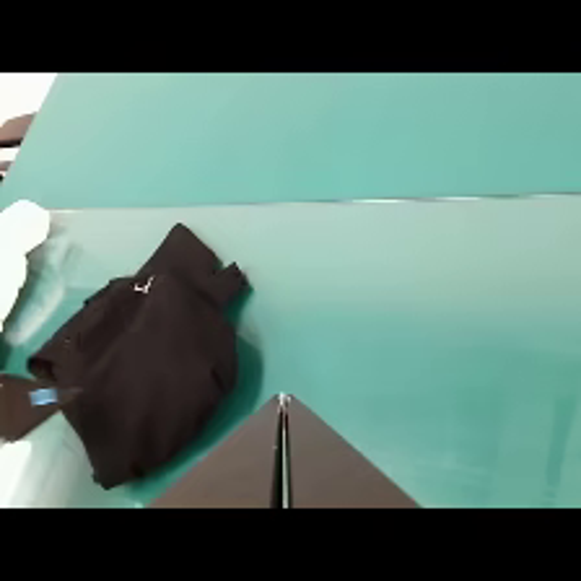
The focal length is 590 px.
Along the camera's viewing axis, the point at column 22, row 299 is 78.1 cm out.
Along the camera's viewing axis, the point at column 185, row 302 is 58.4 cm out.
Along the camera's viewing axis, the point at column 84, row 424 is 56.1 cm out.
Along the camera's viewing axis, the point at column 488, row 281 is 50.8 cm out.
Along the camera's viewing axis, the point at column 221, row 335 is 56.1 cm out.
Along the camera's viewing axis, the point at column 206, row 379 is 53.9 cm out.
